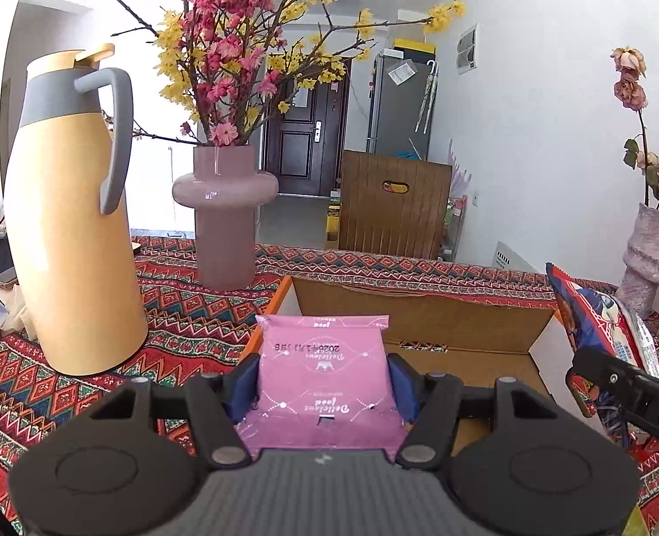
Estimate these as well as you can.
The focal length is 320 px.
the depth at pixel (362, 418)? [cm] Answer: The camera sees pixel (362, 418) at a depth of 11.0 cm.
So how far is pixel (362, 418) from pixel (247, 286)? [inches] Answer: The segment joining pixel (362, 418) and pixel (247, 286) has a length of 14.8 in.
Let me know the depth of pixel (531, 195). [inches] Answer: The distance between the lens and pixel (531, 195) is 46.6 in.
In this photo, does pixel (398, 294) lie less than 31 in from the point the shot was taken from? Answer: yes
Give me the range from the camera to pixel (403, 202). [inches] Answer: The camera sees pixel (403, 202) at a depth of 43.8 in.
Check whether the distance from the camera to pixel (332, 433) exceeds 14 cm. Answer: no
